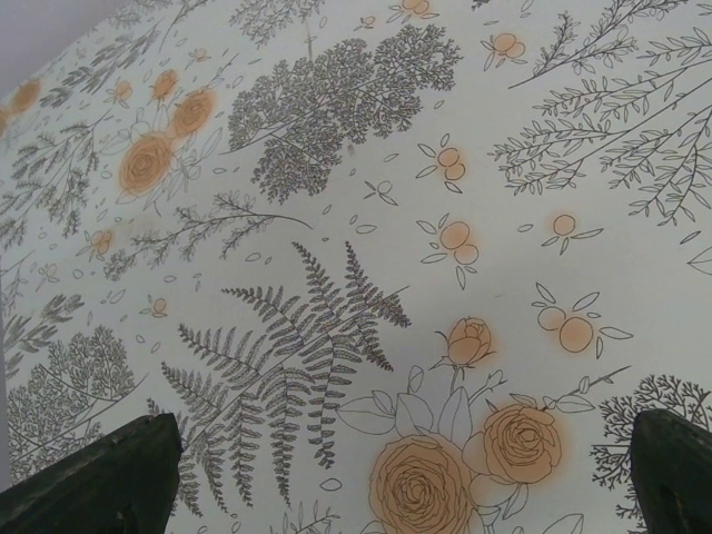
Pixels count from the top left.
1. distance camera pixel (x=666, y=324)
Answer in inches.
Pixel (x=666, y=324) sits about 6.1 inches away.
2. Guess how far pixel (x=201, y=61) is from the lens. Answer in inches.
About 11.9 inches.
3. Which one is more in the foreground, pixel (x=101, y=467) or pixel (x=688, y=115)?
The nearer one is pixel (x=101, y=467).
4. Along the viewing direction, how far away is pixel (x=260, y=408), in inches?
Maybe 8.3 inches.
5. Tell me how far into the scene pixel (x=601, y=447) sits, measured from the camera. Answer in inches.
6.0 inches, roughly.
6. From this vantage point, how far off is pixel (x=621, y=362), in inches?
6.2 inches, roughly.
